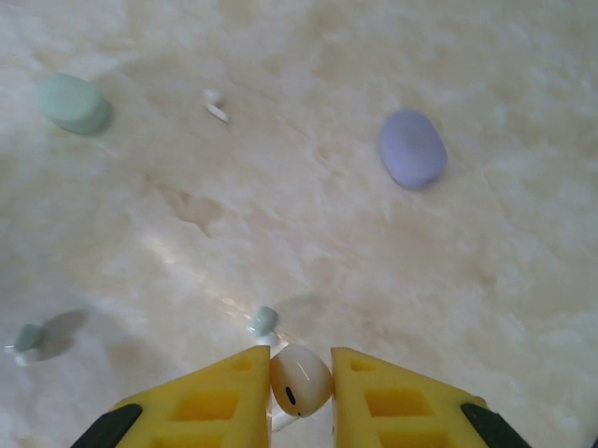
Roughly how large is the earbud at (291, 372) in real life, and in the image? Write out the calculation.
Actual size ≈ 1.5 cm
Edges: (276, 354), (320, 407)
Apparent size = √((320 - 276)² + (407 - 354)²) = 69 px
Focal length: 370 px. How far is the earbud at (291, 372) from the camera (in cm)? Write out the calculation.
Distance = focal length · actual size / apparent size = 370 · 1.5 / 69 = 8.0 cm
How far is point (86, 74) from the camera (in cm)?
33.4
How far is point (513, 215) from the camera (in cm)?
27.6
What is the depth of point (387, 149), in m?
0.27
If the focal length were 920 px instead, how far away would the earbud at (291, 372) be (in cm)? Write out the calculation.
Distance = focal length · actual size / apparent size = 920 · 1.5 / 69 = 20.0 cm
